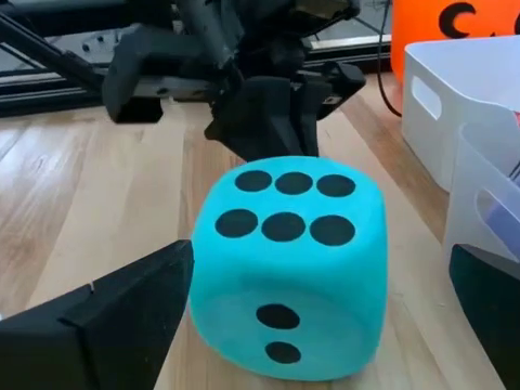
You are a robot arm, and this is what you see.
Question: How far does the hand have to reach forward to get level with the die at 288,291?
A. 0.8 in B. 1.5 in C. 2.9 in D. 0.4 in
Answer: D

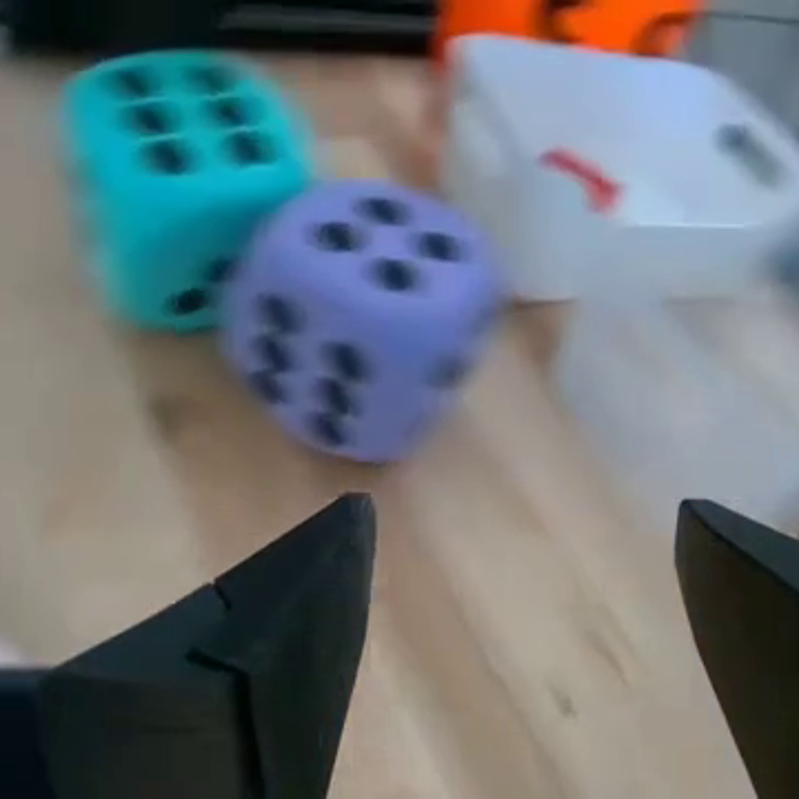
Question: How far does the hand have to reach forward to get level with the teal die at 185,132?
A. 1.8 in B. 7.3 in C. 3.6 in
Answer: B

